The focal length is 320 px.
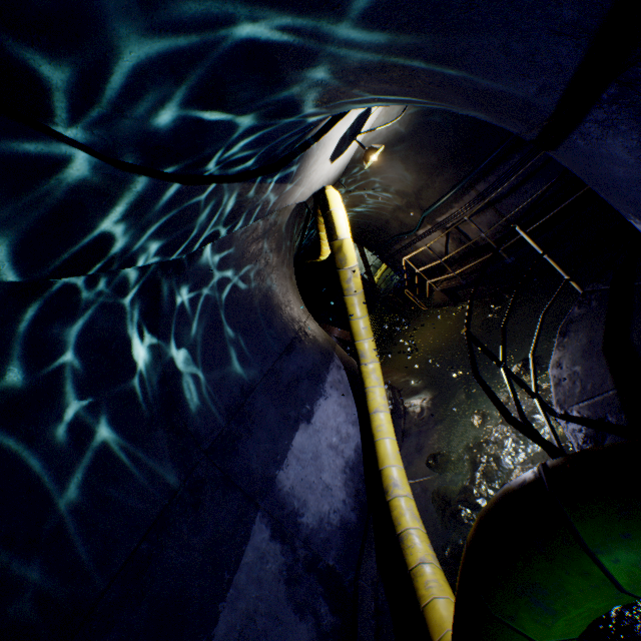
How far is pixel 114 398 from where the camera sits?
2881 mm

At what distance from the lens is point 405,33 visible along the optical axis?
4.53 ft

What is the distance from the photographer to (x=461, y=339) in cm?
795

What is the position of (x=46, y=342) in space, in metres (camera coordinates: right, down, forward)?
(-1.86, 0.15, 2.17)

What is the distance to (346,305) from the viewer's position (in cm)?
596

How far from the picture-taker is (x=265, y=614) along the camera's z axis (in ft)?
10.2

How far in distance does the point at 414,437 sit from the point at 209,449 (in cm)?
370

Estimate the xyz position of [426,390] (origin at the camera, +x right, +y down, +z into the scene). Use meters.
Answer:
(2.33, 1.53, 7.06)

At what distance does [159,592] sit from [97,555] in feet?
2.01

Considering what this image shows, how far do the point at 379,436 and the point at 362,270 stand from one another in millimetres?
18412

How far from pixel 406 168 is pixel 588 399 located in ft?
21.0

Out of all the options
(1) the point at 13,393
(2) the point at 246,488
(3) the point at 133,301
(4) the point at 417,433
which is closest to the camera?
(1) the point at 13,393

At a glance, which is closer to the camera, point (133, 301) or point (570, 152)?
point (570, 152)

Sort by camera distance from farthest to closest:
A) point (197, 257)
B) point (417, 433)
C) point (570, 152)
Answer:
point (417, 433), point (197, 257), point (570, 152)

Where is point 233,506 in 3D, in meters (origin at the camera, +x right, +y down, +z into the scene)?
(-0.99, 2.12, 3.65)

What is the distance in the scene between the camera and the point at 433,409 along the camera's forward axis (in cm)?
632

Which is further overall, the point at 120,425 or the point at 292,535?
the point at 292,535

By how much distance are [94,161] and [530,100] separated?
84.7 inches

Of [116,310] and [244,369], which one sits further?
[244,369]

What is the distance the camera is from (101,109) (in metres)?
1.43

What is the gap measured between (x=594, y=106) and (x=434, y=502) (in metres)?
4.82

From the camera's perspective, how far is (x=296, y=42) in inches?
56.0

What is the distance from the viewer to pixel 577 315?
384cm
